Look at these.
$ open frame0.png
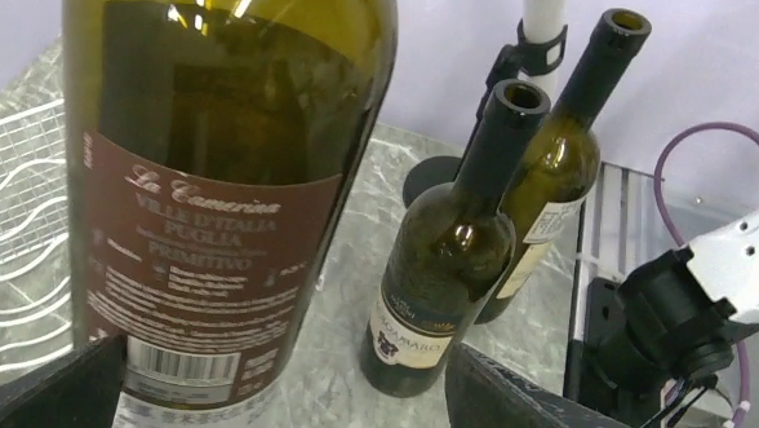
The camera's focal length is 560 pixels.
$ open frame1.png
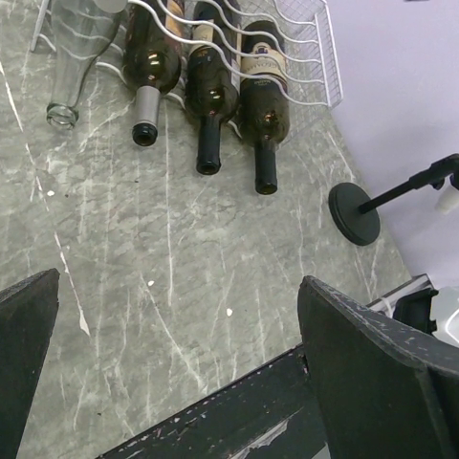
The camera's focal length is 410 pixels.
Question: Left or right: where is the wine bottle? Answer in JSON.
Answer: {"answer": "left"}

